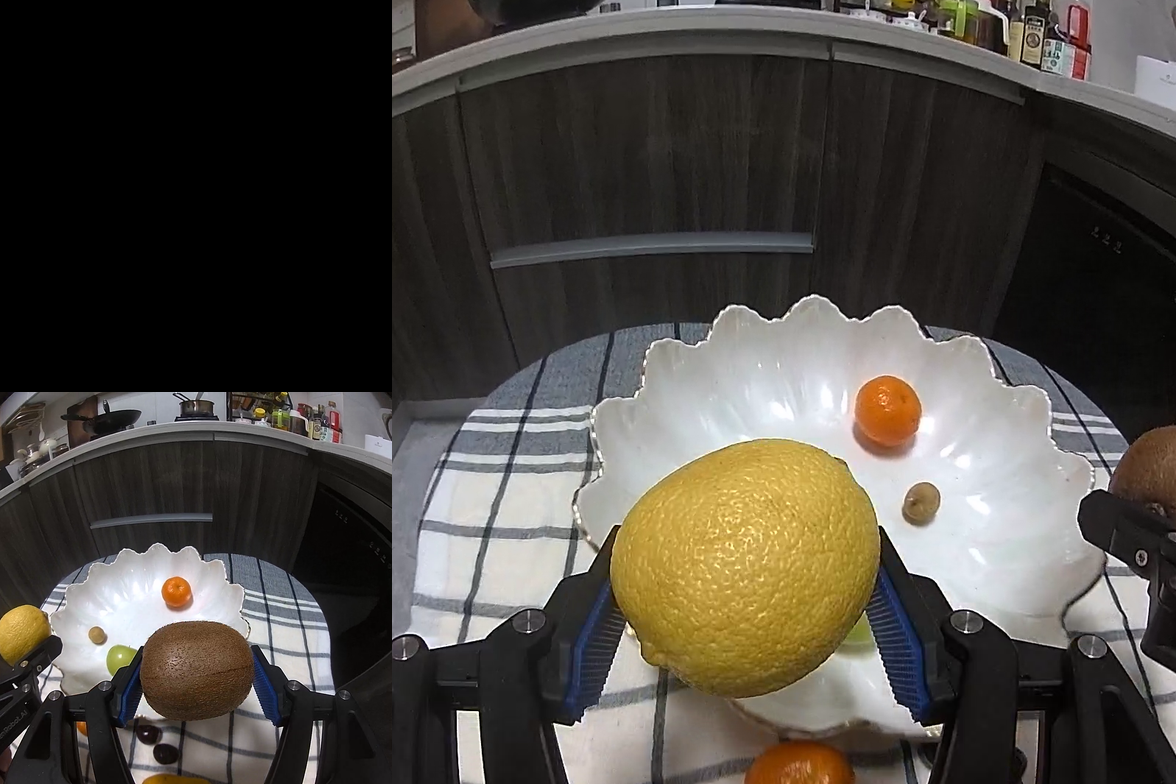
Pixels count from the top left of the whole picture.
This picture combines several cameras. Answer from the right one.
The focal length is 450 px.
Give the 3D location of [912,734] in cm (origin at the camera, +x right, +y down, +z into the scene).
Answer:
(5.0, 12.2, 12.5)

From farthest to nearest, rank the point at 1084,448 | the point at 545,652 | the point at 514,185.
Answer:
the point at 514,185, the point at 1084,448, the point at 545,652

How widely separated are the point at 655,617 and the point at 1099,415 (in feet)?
1.510

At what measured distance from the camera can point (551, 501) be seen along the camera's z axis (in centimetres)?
25.9

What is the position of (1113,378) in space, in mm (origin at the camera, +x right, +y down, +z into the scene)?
(505, -28, 559)

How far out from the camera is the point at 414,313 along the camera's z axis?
0.700 meters

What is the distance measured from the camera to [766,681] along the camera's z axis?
0.233 feet

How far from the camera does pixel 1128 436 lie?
528 mm

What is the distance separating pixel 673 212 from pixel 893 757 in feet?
2.476

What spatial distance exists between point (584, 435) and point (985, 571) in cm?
28.7

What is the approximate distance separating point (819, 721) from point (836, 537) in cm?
10.7

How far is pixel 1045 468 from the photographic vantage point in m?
0.253

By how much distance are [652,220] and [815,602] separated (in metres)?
0.742

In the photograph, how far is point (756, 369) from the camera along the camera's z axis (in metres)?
0.318

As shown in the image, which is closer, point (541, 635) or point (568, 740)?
point (541, 635)

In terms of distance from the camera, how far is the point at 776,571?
0.072 metres

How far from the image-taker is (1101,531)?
12.4 cm

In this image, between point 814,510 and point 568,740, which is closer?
point 814,510

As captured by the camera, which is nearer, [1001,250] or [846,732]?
[846,732]

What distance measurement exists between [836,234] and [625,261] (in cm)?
37.2

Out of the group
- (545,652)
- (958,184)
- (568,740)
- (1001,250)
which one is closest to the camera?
(545,652)

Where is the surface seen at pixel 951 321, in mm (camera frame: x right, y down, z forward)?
(355, -152, 910)

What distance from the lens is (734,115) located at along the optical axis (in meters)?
0.605
